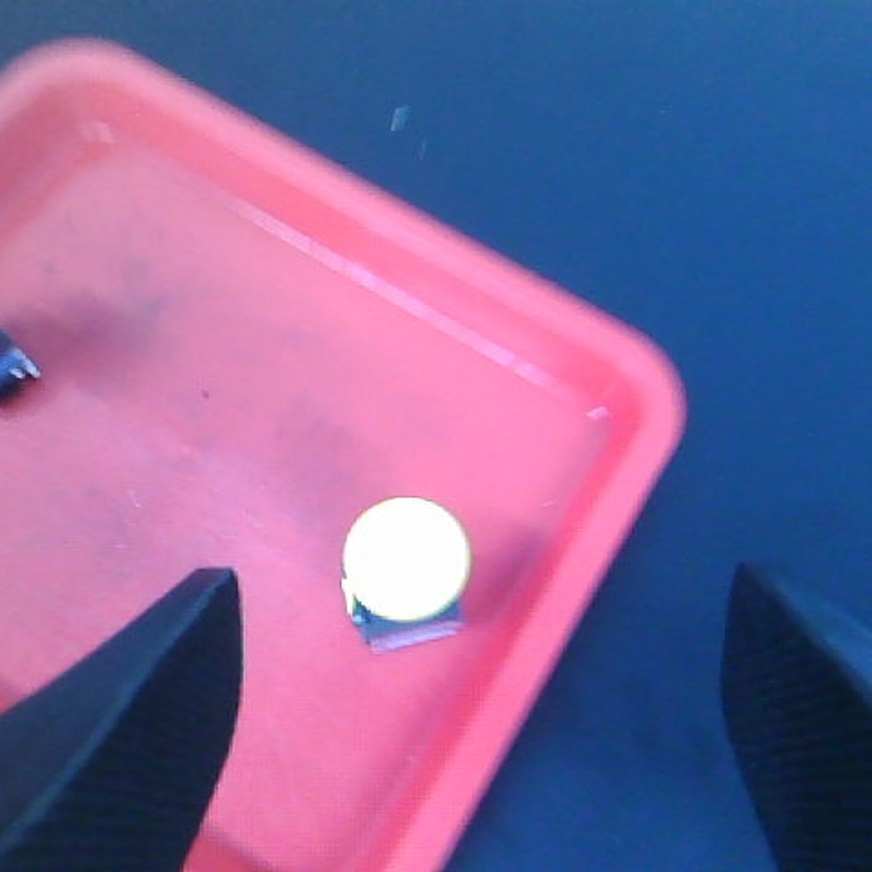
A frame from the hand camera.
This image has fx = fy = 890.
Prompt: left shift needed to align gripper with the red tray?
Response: yep

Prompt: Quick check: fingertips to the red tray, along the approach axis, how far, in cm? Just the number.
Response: 28.0

